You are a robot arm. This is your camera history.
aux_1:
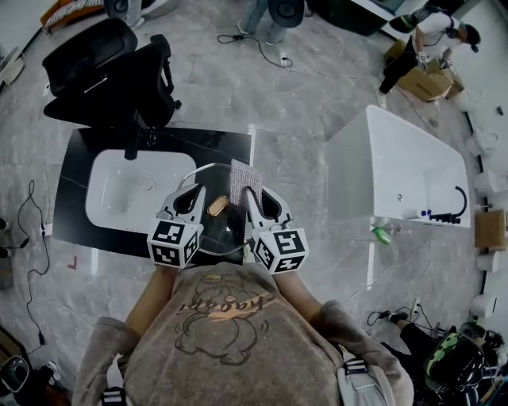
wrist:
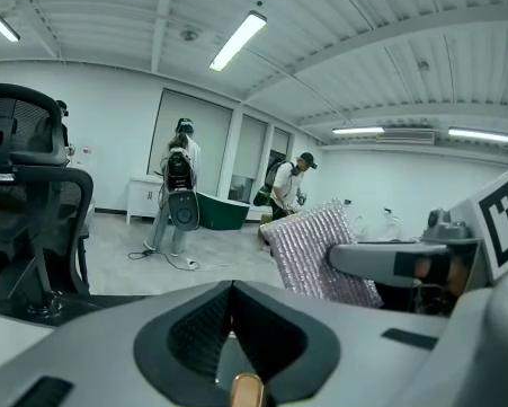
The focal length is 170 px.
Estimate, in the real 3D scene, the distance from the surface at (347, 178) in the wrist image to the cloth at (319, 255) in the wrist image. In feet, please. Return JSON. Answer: {"estimate_ft": 16.2}
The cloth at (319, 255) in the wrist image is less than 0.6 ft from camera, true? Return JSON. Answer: {"estimate": true}
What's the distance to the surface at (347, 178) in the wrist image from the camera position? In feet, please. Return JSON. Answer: {"estimate_ft": 14.3}
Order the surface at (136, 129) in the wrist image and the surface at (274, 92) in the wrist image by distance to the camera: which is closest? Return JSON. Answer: {"estimate": "surface at (136, 129) in the wrist image"}
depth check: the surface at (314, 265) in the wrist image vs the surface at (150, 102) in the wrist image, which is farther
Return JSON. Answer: {"estimate": "surface at (150, 102) in the wrist image"}
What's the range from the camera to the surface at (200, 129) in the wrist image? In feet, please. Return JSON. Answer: {"estimate_ft": 10.4}
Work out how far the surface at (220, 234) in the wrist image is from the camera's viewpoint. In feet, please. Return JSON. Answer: {"estimate_ft": 9.5}
